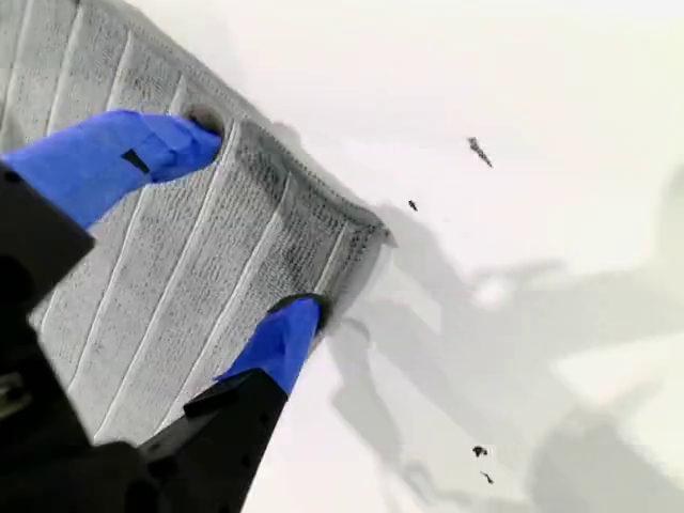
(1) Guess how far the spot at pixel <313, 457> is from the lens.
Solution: I'd say 18.5 centimetres.
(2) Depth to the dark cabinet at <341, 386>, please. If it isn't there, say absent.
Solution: absent
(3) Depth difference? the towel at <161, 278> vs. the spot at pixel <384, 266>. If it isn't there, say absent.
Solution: Roughly 3.1 centimetres.
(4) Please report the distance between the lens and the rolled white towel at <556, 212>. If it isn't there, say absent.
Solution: absent
